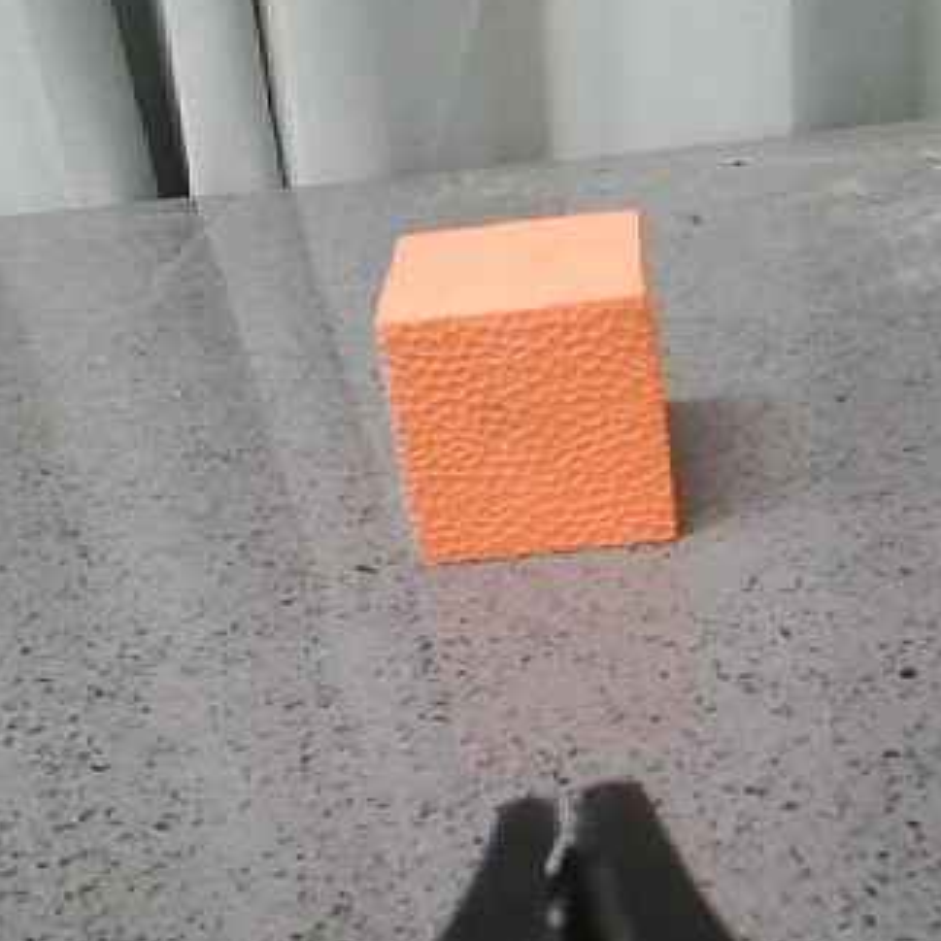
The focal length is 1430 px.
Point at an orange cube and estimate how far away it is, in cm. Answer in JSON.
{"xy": [514, 324], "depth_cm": 29.8}
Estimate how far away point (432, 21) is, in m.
0.628
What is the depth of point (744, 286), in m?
0.469
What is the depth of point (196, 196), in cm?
65.5
